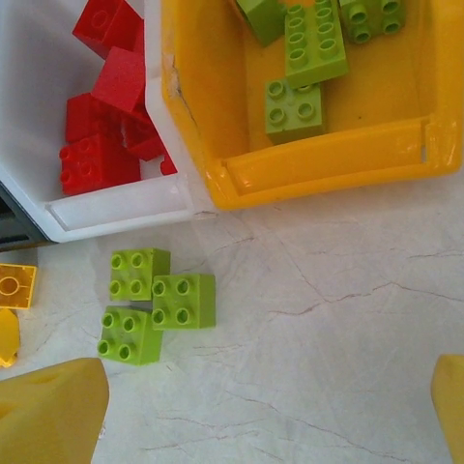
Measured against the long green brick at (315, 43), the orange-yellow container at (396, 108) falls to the right in the image.
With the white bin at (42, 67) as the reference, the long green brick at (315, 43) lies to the right in the picture.
